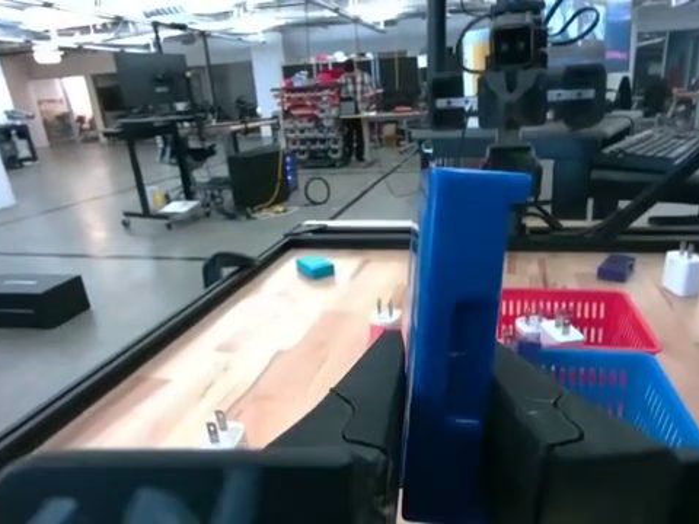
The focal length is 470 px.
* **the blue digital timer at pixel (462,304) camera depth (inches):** 2.9
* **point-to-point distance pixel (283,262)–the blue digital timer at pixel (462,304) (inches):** 27.6
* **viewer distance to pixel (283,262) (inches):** 30.0
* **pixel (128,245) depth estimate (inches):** 149.0
